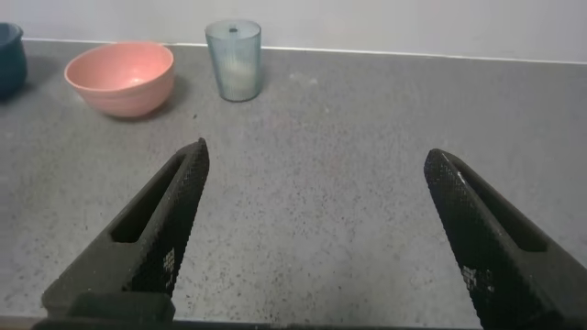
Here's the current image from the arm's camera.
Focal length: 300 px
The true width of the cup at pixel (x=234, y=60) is 2.9 inches.
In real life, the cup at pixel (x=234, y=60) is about 5.1 inches long.
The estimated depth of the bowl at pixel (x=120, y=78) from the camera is 19.1 inches.
